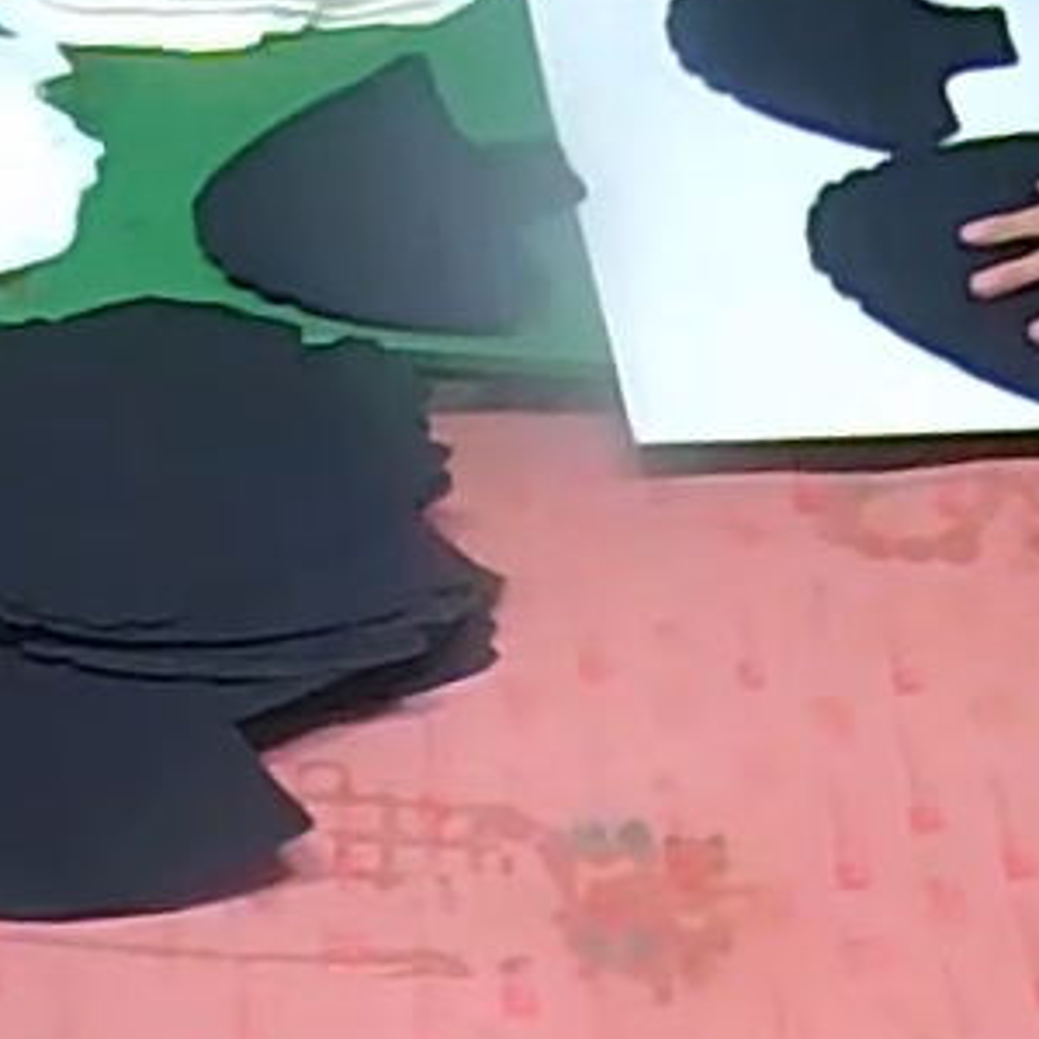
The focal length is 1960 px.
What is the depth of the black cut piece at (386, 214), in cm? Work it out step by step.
Opposite edges: (194, 199), (580, 199)
Actual span ~ 19.6 cm
Span in pixels = 580 - 194 = 386 px
Distance = focal length * actual span / span in pixels = 1960 * 19.6 / 386 = 99.5 cm
